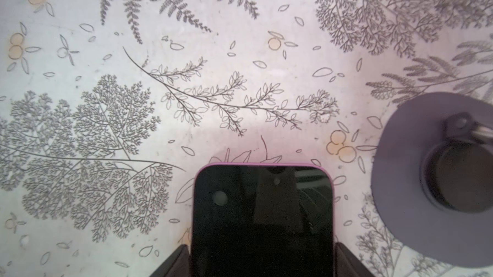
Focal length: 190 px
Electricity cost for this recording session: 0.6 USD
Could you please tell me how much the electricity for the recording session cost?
0.6 USD
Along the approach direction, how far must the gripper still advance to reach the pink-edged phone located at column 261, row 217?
To be level with the pink-edged phone located at column 261, row 217, the gripper must still advance 0.8 centimeters.
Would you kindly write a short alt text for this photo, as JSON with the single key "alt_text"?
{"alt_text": "A dark, glossy device with rounded corners and a greyish-purple round object on a pale surface with a botanical print"}
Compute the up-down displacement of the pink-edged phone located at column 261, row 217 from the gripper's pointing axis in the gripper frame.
The gripper's vertical error to the pink-edged phone located at column 261, row 217, expressed in its own frame, is 1.6 centimeters up.
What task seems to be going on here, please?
A gripper seems to be picking up or placing a dark, glossy device with a pinkish edge.
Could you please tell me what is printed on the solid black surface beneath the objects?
The surface is actually pale rather than solid black, and it is printed with leaves, sprigs and small round fruits.
